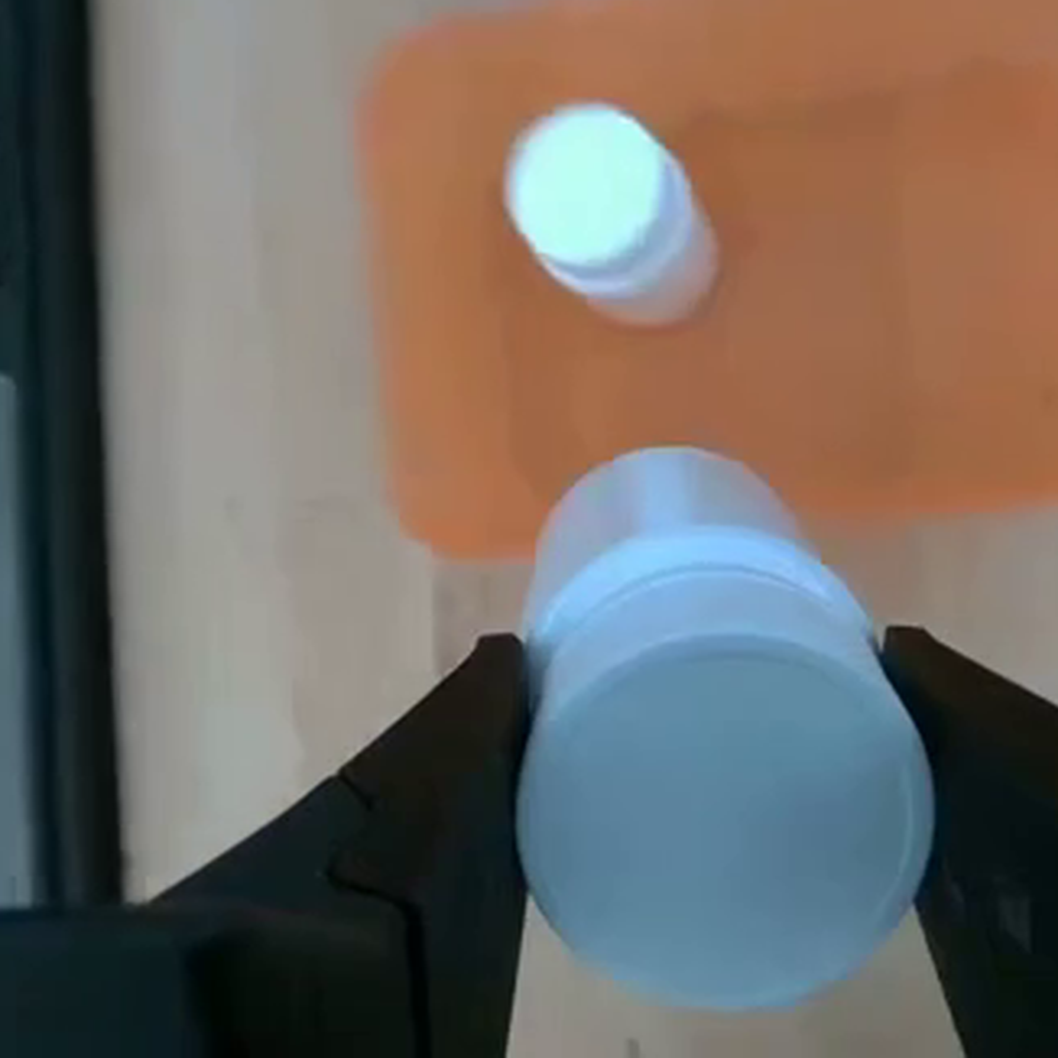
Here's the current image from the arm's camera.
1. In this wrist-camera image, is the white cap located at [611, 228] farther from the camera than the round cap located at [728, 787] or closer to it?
farther
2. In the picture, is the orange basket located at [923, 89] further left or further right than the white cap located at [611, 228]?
right
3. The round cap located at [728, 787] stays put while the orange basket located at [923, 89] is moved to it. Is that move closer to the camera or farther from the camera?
closer
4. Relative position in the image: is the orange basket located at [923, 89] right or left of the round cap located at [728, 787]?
right
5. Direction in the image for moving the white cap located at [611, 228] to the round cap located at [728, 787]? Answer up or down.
down
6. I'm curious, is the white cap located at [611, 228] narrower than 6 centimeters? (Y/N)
Y
